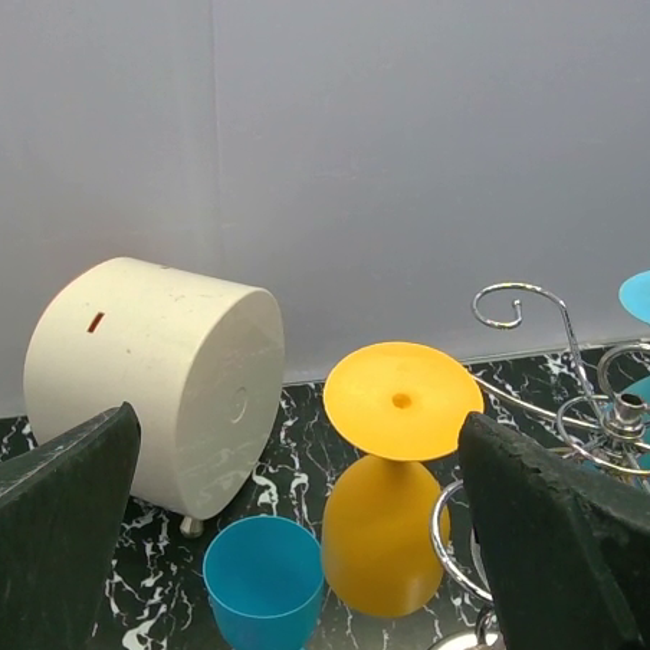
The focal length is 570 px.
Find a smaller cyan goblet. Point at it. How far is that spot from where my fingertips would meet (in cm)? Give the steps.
Where the fingertips would meet: pixel (296, 420), depth ~ 14.9 cm
Smaller cyan goblet: pixel (265, 583), depth ~ 43.9 cm
Forward = object depth - fingertip depth = 43.9 - 14.9 = 29.0 cm
Right of the fingertips ~ -2.8 cm
Down from the fingertips ~ 16.4 cm
Distance = sqrt(forward**2 + right**2 + down**2) = sqrt(29.0**2 + (-2.8)**2 + 16.4**2) = 33.4 cm
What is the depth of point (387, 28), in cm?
61.2
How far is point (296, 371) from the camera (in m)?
0.823
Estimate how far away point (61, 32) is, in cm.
56.0
